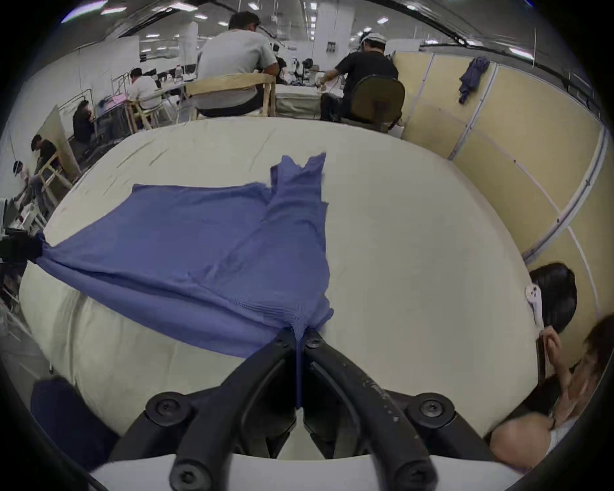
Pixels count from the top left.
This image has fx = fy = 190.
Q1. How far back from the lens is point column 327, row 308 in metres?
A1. 0.246 m

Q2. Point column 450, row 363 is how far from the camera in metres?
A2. 0.207 m

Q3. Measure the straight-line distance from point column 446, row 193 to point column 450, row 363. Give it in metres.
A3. 0.560 m

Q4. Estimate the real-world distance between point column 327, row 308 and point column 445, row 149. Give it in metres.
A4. 1.794 m

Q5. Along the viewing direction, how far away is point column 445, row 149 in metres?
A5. 1.216 m

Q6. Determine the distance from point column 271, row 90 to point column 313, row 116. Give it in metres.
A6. 0.743 m

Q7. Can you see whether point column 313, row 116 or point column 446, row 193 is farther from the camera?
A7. point column 313, row 116

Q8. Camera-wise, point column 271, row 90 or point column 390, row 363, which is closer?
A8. point column 390, row 363

